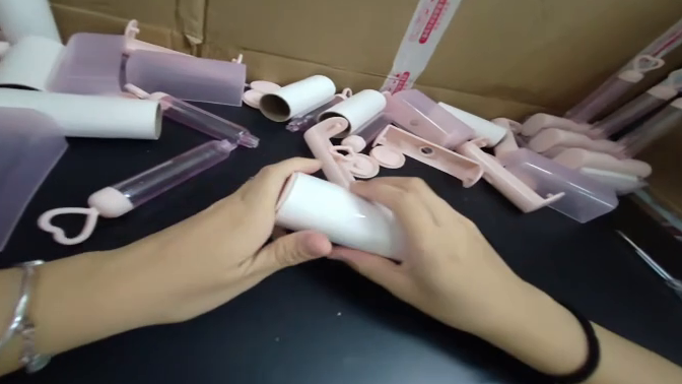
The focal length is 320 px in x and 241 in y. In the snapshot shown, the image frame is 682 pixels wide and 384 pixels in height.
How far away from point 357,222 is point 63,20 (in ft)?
1.519

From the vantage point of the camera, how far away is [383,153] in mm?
375

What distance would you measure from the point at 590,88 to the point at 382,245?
0.557m

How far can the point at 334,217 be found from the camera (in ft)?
0.712

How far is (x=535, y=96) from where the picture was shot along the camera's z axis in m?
0.499

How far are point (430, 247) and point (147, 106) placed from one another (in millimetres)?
264

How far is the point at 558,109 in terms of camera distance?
0.549m

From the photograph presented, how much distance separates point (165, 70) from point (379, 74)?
283 mm

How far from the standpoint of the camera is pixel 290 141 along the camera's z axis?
0.408 m

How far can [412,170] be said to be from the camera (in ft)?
1.230

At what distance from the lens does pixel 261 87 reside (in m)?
0.398

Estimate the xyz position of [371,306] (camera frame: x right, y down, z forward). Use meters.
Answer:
(0.020, 0.100, 0.245)

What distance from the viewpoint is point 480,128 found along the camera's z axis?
456mm

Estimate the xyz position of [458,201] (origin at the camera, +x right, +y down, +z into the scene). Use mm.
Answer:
(130, 11, 370)

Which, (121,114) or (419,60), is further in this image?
(419,60)

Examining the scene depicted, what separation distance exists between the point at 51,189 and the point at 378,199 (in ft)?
0.766

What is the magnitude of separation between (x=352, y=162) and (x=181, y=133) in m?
0.174

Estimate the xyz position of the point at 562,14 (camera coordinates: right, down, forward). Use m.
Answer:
(0.289, -0.300, 0.373)

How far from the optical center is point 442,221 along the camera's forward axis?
0.689ft
